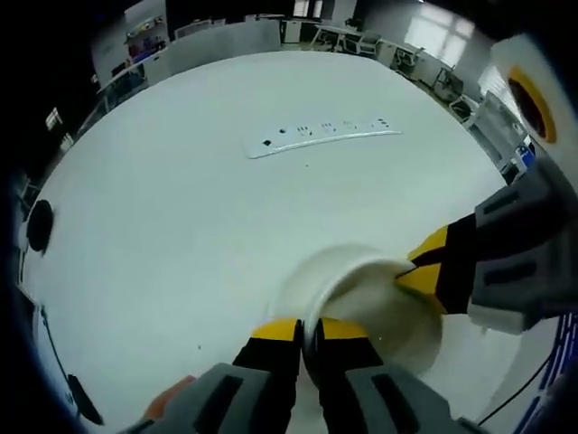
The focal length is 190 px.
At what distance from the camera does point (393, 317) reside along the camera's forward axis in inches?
4.45

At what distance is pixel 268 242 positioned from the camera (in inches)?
7.53

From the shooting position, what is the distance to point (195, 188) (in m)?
0.207

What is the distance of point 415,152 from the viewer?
11.40 inches

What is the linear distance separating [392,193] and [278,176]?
0.153 m

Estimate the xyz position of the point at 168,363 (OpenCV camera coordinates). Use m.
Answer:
(-0.140, 0.136, 0.124)

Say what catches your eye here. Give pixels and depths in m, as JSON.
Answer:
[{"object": "white power strip", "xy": [321, 136], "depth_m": 0.266}, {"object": "cup", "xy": [366, 299], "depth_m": 0.116}]

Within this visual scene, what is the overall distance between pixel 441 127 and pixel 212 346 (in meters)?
0.668

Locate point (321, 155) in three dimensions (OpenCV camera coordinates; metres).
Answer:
(0.024, -0.104, 0.248)

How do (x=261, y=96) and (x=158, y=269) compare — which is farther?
(x=261, y=96)

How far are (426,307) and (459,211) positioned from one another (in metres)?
0.245

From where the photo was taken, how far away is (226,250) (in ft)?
0.598

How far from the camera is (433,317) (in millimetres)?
107

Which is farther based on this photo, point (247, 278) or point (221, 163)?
point (221, 163)

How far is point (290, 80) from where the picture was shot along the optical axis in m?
0.349

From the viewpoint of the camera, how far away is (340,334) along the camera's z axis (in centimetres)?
8.3

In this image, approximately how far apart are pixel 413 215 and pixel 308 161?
15.9 cm

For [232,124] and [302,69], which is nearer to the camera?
[232,124]
